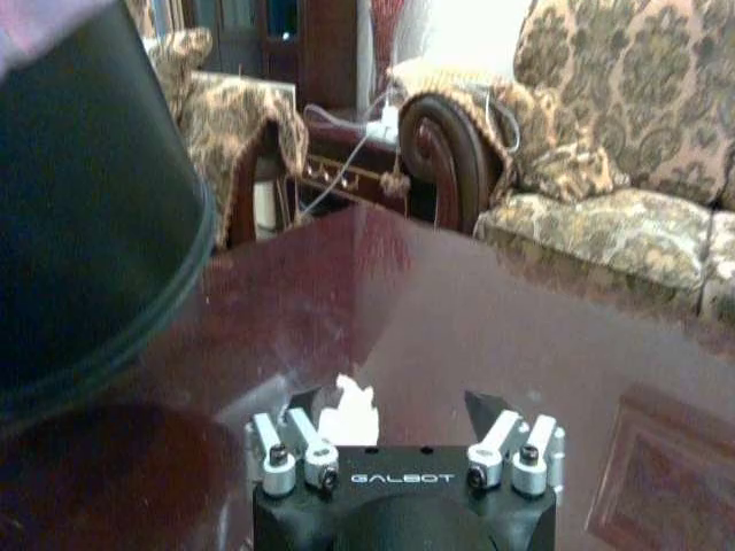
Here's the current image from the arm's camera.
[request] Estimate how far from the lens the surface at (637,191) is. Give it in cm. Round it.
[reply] The depth is 122 cm.
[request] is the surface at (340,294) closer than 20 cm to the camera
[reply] no
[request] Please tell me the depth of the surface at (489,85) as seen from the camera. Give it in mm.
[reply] 1168 mm, roughly.
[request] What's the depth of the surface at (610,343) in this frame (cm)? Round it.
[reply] 44 cm from the camera.
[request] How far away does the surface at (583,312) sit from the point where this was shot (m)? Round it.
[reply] 0.49 m, roughly.
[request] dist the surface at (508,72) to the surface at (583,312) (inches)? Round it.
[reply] It's about 62 in.
